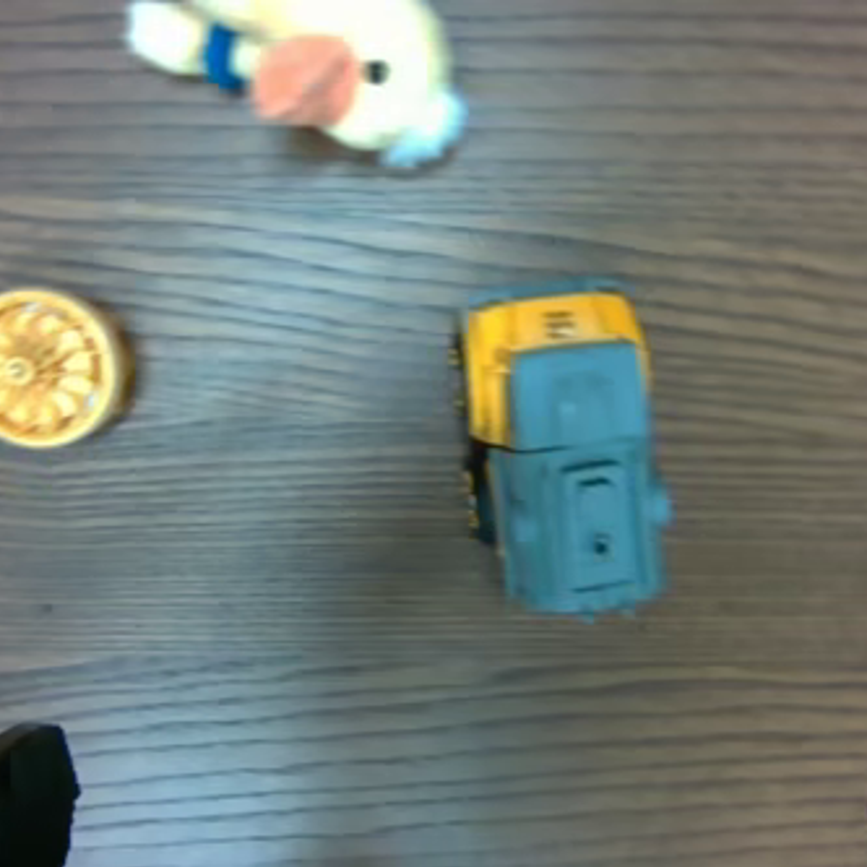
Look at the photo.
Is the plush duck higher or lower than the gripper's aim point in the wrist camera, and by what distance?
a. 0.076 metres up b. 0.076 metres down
a
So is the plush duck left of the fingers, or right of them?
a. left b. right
a
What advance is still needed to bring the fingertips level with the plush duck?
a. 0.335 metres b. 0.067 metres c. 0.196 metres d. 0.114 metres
c
